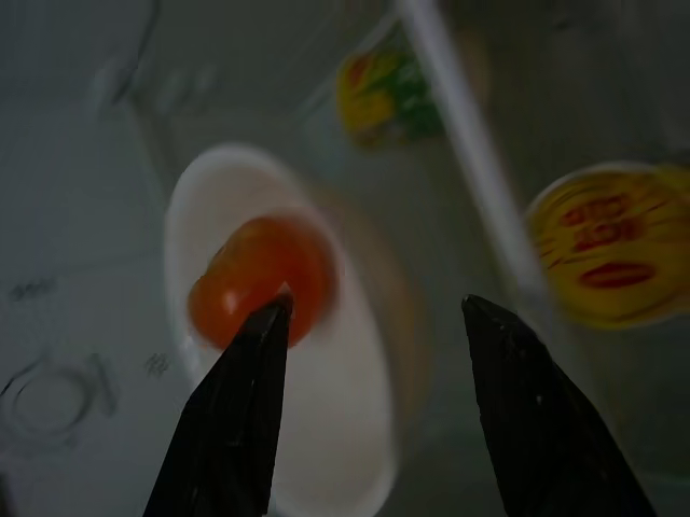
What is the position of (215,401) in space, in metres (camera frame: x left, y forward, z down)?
(0.022, 0.073, 0.024)

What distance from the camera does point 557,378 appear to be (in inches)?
2.94

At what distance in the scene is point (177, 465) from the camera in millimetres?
63

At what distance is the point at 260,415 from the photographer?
0.258 feet

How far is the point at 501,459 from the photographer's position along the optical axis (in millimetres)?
82

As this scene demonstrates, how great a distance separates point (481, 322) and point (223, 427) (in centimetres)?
5.6

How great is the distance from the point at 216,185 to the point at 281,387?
0.105m

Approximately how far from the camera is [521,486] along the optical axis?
0.246 ft

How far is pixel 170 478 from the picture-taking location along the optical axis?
6.2cm

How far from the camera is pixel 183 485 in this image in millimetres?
61

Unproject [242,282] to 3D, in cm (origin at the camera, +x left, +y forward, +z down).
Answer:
(3.6, 15.0, 0.9)

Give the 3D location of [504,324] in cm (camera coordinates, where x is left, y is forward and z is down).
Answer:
(-3.1, 8.7, 1.3)

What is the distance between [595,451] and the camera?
64 mm

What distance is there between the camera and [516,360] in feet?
0.256

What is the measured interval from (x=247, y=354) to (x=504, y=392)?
4.8 cm
